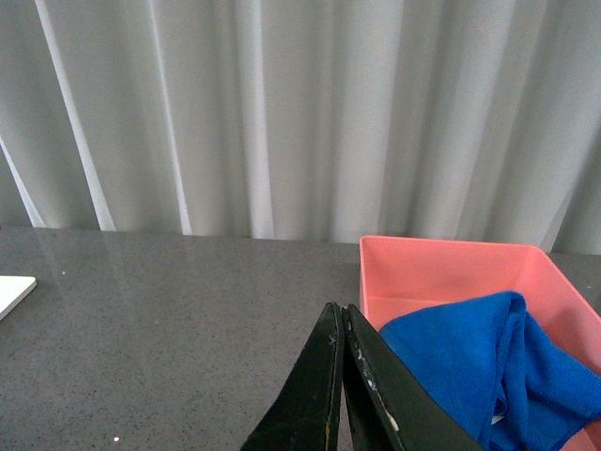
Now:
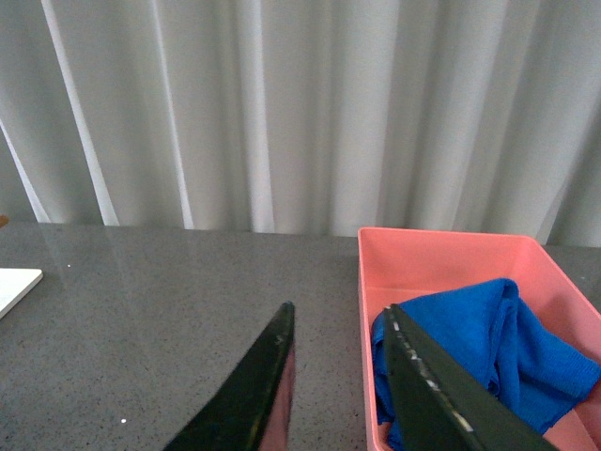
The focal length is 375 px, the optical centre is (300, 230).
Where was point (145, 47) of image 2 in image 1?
[141, 50]
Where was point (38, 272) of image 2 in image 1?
[32, 279]
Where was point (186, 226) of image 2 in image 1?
[184, 232]
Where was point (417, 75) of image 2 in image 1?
[420, 79]
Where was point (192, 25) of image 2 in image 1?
[190, 28]
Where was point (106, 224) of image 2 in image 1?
[102, 229]
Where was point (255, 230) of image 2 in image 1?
[255, 236]
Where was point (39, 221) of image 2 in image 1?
[35, 226]
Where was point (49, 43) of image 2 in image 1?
[43, 45]
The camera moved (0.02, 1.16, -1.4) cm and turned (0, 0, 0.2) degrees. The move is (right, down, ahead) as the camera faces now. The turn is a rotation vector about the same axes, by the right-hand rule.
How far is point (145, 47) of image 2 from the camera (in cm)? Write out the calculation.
In image 1: (141, 50)
Lens distortion: small
Corrected for the turn = (141, 50) rotated by (0, 0, -0.2) degrees = (140, 51)
Disparity in x = 140 - 145 = -5 px, too small to triangulate
Estimated depth ≈ 58.8 cm
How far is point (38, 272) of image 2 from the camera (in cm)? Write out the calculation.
In image 1: (32, 279)
Lens distortion: small
Corrected for the turn = (32, 279) rotated by (0, 0, -0.2) degrees = (32, 280)
Disparity in y = 280 - 272 = 8 px, too small to triangulate
Estimated depth ≈ 59.5 cm
